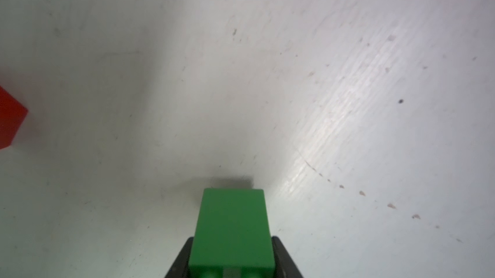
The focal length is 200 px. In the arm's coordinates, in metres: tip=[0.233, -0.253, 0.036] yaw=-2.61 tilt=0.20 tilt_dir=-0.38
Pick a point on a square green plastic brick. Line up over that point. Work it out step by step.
Square green plastic brick: pixel (232, 256)
Spot straight below the gripper: (234, 246)
Gap right in the image: about 0.001 m
Gap up in the image: about 0.013 m, after correcting for the viewing angle (in raw pixels, the point is below the landing spot)
Image right, in the arm's axes = (cos(yaw), sin(yaw)) = (cos(-2.61), sin(-2.61)) = (-0.862, -0.507)
Image up, in the arm's axes = (-sin(yaw), cos(yaw)) = (0.507, -0.862)
Move = gap right * image right + gap up * image up = 0.001 * (-0.862, -0.507) + 0.013 * (0.507, -0.862) = (0.006, -0.012) m
Target = tip + move = (0.233, -0.253) + (0.006, -0.012) = (0.239, -0.265) m
Length of the move = sqrt(0.006^2 + (-0.012)^2) = 0.013 m
Lined up before moving (within 0.02 m)? 0.013 < 0.02, so yes
